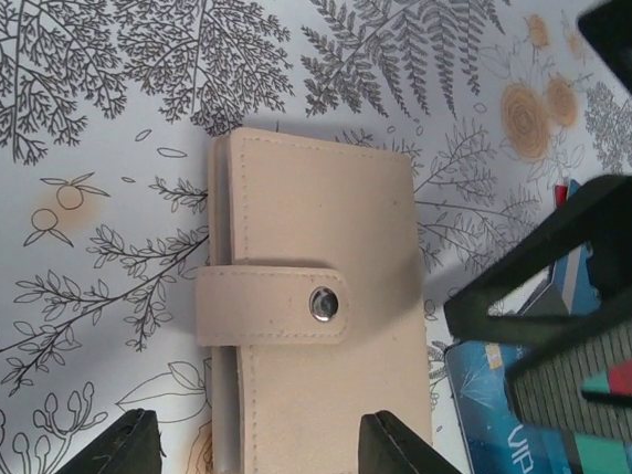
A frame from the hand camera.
**Question:** Should a claim that the strap near column 262, row 304 takes up less space than the card holder near column 311, row 323 be corrected?
**Answer:** No

**Question:** Is the arm less likely to bump nearby things while moving the strap near column 262, row 304 than while moving the card holder near column 311, row 323?
**Answer:** Yes

